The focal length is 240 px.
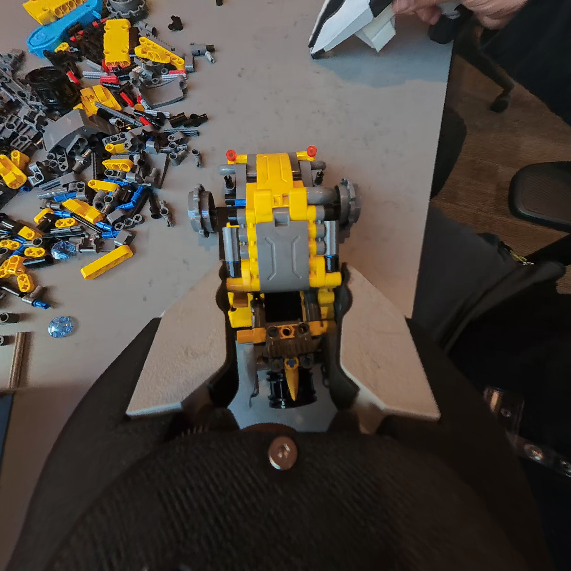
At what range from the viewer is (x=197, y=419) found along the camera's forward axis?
66 mm

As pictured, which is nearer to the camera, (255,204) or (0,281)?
(255,204)

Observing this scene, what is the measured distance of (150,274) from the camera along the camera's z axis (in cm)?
19.7

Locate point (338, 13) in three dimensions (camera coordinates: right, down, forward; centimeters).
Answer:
(4.8, -24.7, 21.8)

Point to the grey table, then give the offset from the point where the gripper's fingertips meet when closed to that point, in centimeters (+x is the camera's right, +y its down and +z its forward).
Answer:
(355, 123), offset (6.9, -14.5, 8.5)

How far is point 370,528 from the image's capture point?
0.040 meters

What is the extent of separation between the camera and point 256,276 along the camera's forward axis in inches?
4.61

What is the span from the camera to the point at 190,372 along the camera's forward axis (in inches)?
2.77

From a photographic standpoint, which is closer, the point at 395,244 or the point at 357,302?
the point at 357,302

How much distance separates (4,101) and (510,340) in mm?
521

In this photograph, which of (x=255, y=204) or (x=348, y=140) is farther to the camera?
(x=348, y=140)

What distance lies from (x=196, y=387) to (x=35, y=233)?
22.7cm

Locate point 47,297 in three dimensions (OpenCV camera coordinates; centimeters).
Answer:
(-18.8, 1.0, 18.9)

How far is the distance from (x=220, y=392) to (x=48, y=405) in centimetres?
18.9

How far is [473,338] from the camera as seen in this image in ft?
0.844

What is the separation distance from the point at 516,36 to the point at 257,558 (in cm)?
38.8

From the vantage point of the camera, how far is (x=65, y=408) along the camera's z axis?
171 mm

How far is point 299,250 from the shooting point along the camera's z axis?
11.2 cm

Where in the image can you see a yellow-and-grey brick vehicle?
[275,228]
